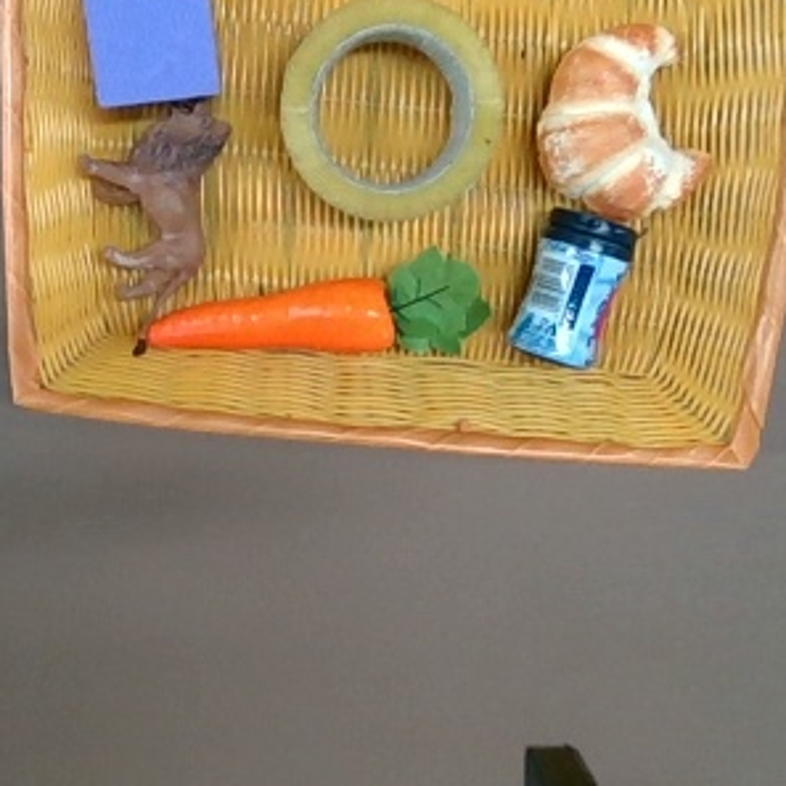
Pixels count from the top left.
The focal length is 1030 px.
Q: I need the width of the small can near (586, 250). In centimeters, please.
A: 4.2 centimeters
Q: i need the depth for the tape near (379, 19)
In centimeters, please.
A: 50.3 centimeters
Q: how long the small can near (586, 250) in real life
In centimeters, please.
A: 7.7 centimeters
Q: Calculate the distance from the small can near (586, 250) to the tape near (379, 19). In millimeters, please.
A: 157 millimeters
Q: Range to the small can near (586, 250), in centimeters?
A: 53.1 centimeters
